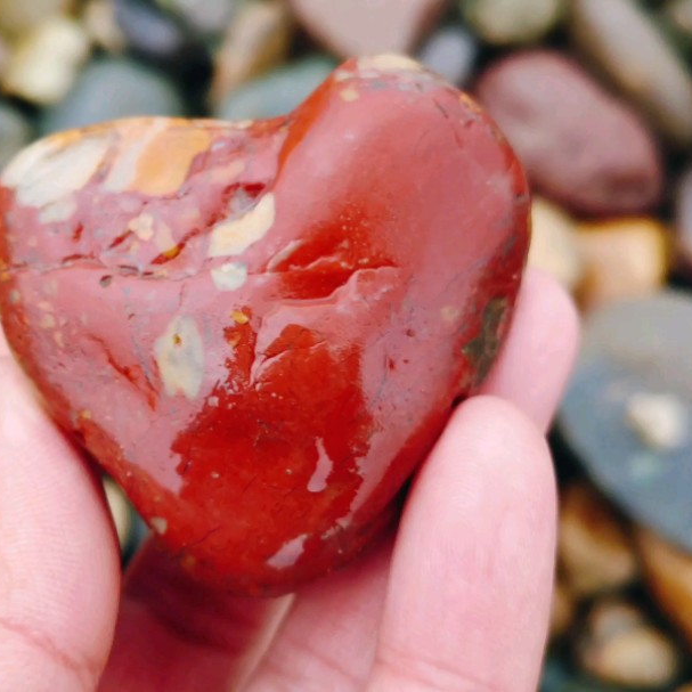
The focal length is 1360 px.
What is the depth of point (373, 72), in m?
0.17
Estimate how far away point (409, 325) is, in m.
0.17
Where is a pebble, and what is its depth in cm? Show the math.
Position in the image: (574, 136)
Edges: (494, 63), (653, 206)
Span in the image = √((653 − 494)² + (206 − 63)²) = 214 px
Actual span ≈ 4.3 cm
Depth = focal length × actual span / span in the image = 1360 × 4.3 / 214 = 27.3 cm
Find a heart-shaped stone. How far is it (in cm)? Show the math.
Position in the image: (265, 307)
Edges: (55, 416), (520, 170)
Span in the image = √((520 − 55)² + (416 − 170)²) = 526 px
Actual span ≈ 6.4 cm
Depth = focal length × actual span / span in the image = 1360 × 6.4 / 526 = 16.5 cm
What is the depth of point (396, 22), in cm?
27.0
